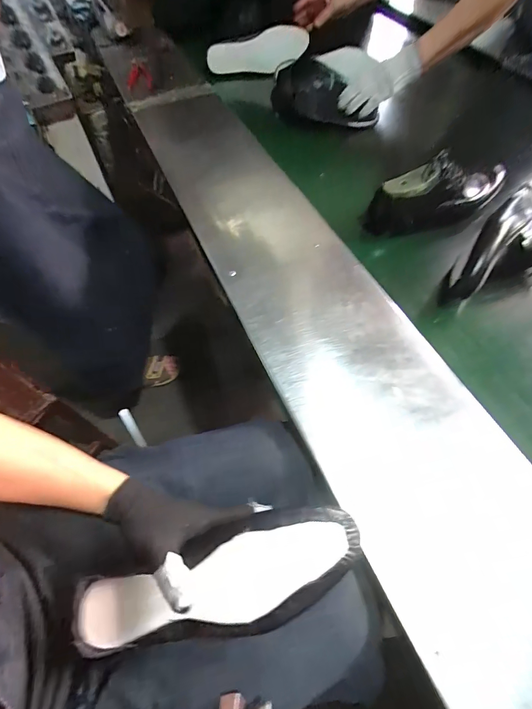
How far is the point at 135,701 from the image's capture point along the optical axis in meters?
0.334

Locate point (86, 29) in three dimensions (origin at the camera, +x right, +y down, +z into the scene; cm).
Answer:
(-58.1, -105.2, 114.5)

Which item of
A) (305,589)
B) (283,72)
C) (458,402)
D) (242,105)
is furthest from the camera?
(242,105)

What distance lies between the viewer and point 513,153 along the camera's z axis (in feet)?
3.971

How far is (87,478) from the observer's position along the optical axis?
0.378 m

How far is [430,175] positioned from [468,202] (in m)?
0.111

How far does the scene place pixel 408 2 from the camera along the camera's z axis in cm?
142.0

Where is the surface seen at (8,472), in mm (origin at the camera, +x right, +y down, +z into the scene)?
(-262, 120, 359)

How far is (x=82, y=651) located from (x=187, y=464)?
0.195 meters

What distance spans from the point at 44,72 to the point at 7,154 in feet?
1.924

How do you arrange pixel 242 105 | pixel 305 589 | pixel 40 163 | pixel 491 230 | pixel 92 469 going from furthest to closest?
pixel 242 105 → pixel 40 163 → pixel 491 230 → pixel 92 469 → pixel 305 589

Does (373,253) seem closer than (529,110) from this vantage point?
Yes

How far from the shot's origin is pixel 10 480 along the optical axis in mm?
361

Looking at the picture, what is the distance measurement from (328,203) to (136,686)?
3.300 feet

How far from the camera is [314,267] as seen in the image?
59.8 centimetres

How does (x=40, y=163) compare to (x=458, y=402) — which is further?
(x=40, y=163)

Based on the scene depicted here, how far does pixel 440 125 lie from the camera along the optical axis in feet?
4.014

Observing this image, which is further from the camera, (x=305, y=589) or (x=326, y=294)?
(x=326, y=294)

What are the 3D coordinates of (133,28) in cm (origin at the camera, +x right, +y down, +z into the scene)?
(-37.4, -91.6, 99.3)

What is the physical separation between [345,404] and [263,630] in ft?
0.843

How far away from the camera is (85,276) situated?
0.929 meters

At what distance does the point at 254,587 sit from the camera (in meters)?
0.336

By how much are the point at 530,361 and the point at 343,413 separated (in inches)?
12.06
